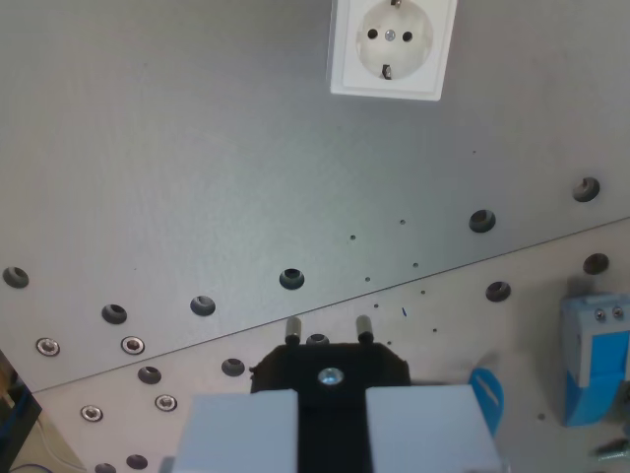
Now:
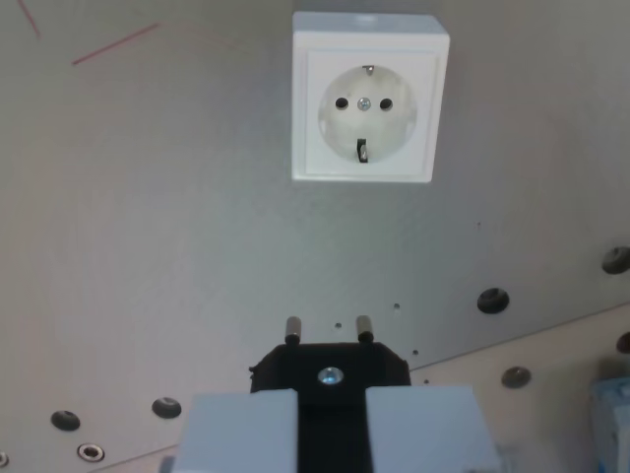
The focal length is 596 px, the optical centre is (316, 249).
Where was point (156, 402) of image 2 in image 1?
[192, 302]
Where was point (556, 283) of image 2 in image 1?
[535, 207]
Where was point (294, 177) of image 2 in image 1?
[332, 91]
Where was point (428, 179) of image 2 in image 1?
[438, 98]
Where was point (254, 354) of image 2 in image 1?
[280, 260]
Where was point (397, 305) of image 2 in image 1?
[402, 222]
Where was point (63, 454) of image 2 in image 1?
[109, 344]
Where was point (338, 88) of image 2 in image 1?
[371, 19]
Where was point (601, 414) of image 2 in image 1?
[568, 324]
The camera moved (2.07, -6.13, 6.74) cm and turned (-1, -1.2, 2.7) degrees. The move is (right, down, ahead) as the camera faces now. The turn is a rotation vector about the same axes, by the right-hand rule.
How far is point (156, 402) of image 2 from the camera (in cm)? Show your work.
Match in image 1: (192, 302)
Lens distortion: small
Corrected for the turn = (192, 302) rotated by (1, 1.2, -2.7) degrees = (208, 297)
Shift in y = 297 − 402 = -105 px
Pixels from centre = 297 − 249 = 48 px
Depth = (focal length × move down − pixels from centre × move ahead) / shift = (596 × (-6.13) − 48 × 6.74) / (-105) = (-3653.48 − 323.52) / (-105) = -3977 / (-105) = 37.9 cm
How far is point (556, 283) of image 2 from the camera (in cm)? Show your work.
Match in image 1: (535, 207)
Lens distortion: small
Corrected for the turn = (535, 207) rotated by (1, 1.2, -2.7) degrees = (547, 185)
Shift in y = 185 − 283 = -98 px
Pixels from centre = 185 − 249 = -64 px
Depth = (focal length × move down − pixels from centre × move ahead) / shift = (596 × (-6.13) − (-64) × 6.74) / (-98) = (-3653.48 − (-431.36)) / (-98) = -3222.12 / (-98) = 32.9 cm
